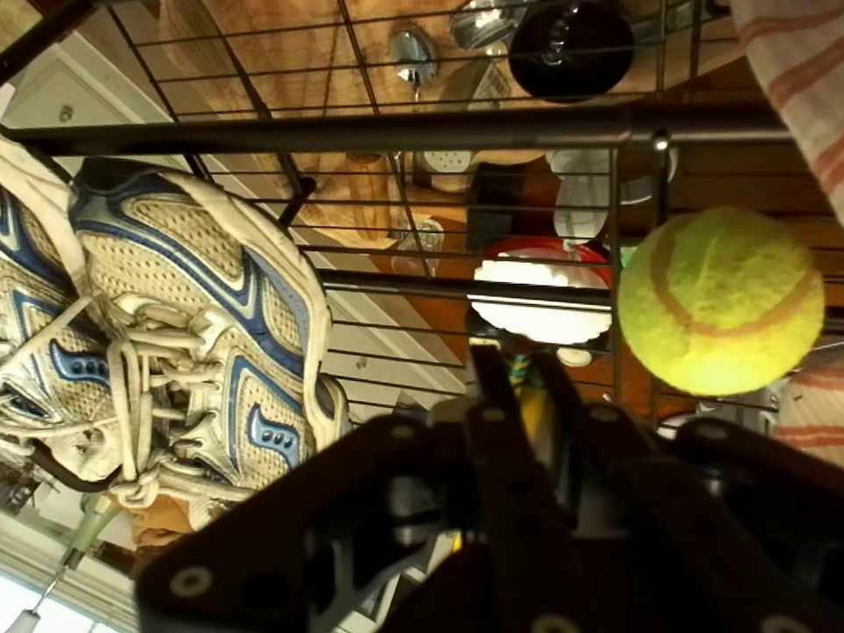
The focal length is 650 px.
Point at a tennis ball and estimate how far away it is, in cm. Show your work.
Location: (719, 303)
Endpoints: (699, 212), (742, 393)
Size in the image = sqrt((742 - 699)^2 + (393 - 212)^2) = 186 px
Physical size: about 6.0 cm
Distance = focal length * physical size / size in the image = 650 * 6.0 / 186 = 21.0 cm
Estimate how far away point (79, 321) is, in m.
0.36
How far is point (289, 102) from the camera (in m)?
0.64
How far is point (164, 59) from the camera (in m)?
0.61
